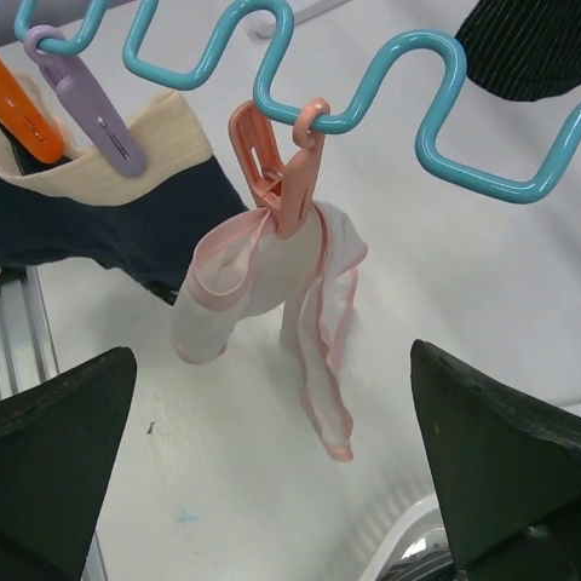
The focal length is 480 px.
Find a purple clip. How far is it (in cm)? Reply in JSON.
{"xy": [74, 84], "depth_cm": 18.1}
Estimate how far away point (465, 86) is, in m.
0.570
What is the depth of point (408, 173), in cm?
52.9
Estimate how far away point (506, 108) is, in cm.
55.5
